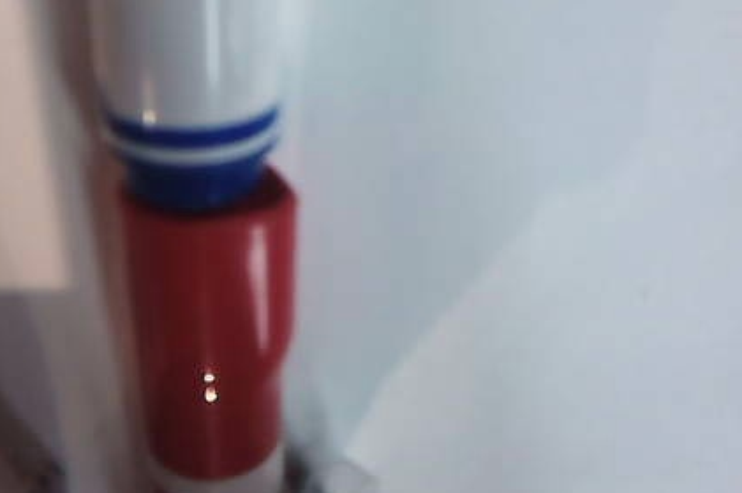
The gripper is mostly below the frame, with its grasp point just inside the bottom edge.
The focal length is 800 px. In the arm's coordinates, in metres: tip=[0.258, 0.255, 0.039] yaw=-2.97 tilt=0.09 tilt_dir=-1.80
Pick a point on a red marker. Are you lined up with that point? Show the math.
Red marker: at (208, 344)
Where the gripper would land: (183, 474)
Gap right in the image: about 0.004 m
Gap up in the image: about 0.027 m
Image right, in the arm's axes = (cos(yaw), sin(yaw)) = (cos(-2.97), sin(-2.97)) = (-0.985, -0.171)
Image up, in the arm's axes = (-sin(yaw), cos(yaw)) = (0.171, -0.985)
Move = gap right * image right + gap up * image up = 0.004 * (-0.985, -0.171) + 0.027 * (0.171, -0.985) = (0.001, -0.027) m
Goal = tip + move = (0.258, 0.255) + (0.001, -0.027) = (0.259, 0.228) m
Distance to move = sqrt(0.001^2 + (-0.027)^2) = 0.027 m
Lined up (within 0.02 m)? 0.027 >= 0.02, so no
